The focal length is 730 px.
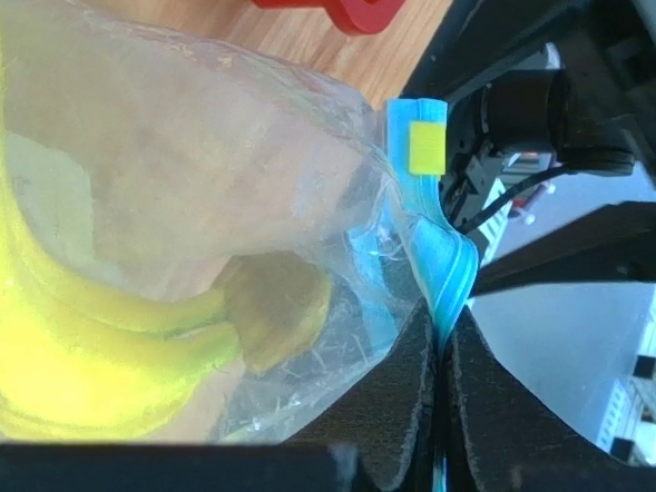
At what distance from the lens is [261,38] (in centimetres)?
38.7

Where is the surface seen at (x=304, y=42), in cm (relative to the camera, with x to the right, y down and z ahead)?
(-1.2, -11.4, 40.8)

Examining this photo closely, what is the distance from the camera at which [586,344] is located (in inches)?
28.93

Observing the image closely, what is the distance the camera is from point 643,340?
857 mm

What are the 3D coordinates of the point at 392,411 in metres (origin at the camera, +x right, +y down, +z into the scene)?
(0.008, 0.020, 0.090)

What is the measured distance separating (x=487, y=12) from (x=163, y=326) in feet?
0.590

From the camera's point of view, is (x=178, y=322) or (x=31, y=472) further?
(x=178, y=322)

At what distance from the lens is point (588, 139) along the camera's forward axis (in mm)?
453

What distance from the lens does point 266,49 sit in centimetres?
39.0

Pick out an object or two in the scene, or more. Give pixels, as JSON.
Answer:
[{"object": "zipper", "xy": [436, 258]}]

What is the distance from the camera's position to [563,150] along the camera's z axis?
477 mm

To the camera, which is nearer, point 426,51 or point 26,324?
point 26,324

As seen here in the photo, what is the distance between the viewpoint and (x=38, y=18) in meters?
0.283

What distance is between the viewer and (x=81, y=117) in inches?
11.44

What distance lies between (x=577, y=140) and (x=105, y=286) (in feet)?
1.017

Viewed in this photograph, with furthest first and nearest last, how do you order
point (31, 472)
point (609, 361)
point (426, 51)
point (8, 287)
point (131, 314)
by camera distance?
point (609, 361) → point (426, 51) → point (131, 314) → point (8, 287) → point (31, 472)

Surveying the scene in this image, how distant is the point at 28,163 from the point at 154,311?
0.073 m

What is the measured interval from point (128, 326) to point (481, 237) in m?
0.323
